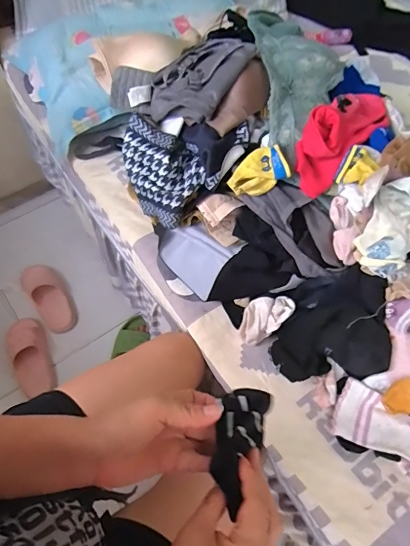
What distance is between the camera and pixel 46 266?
44.74 inches

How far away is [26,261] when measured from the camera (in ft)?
3.777

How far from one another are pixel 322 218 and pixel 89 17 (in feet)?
2.183

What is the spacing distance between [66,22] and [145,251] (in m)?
0.595

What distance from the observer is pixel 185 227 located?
63.9 cm

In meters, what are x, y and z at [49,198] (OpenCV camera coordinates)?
(-0.508, -0.245, 1.255)

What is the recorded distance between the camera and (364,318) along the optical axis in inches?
21.01

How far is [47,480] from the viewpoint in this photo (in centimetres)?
31.5

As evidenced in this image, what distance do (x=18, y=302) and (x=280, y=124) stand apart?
880mm

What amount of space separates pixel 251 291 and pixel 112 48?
0.509 metres

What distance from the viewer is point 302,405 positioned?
0.578m

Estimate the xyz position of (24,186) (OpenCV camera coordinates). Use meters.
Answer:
(-0.550, -0.265, 1.172)

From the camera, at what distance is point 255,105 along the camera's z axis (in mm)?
589

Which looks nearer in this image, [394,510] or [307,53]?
[394,510]

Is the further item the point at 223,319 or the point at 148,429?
the point at 223,319

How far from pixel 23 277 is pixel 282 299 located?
84.2cm

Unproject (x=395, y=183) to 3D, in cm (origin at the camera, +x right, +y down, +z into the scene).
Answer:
(24.9, -11.6, 50.0)

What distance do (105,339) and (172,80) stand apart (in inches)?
27.00

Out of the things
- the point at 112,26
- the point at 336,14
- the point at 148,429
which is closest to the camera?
the point at 148,429

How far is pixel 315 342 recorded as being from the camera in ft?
1.803

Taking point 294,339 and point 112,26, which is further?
point 112,26

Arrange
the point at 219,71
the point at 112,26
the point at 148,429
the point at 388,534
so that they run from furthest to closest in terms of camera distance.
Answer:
the point at 112,26 > the point at 219,71 > the point at 388,534 > the point at 148,429

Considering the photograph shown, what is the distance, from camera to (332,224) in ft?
1.886
